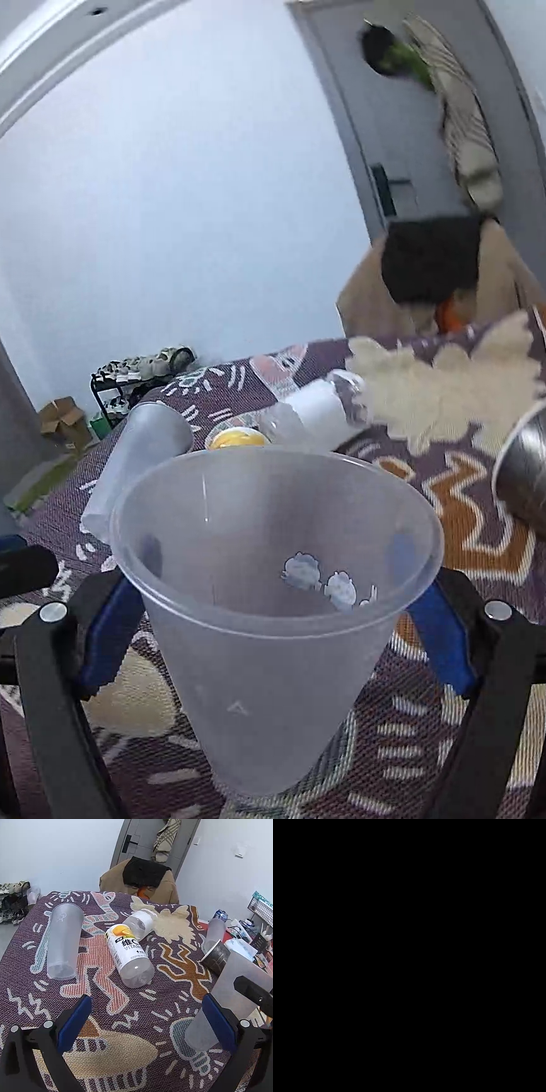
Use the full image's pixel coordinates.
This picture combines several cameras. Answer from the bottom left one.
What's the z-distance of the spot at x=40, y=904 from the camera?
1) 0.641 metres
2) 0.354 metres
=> 2) 0.354 metres
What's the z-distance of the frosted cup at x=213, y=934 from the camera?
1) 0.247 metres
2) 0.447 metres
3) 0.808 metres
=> 2) 0.447 metres
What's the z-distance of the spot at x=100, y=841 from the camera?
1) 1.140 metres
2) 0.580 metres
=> 1) 1.140 metres
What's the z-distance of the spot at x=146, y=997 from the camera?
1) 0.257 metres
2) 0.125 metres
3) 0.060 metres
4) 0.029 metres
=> 1) 0.257 metres
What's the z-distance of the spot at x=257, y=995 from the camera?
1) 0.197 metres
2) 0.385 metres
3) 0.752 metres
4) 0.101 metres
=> 4) 0.101 metres
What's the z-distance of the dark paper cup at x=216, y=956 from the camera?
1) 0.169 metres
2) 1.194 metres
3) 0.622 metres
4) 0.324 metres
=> 4) 0.324 metres
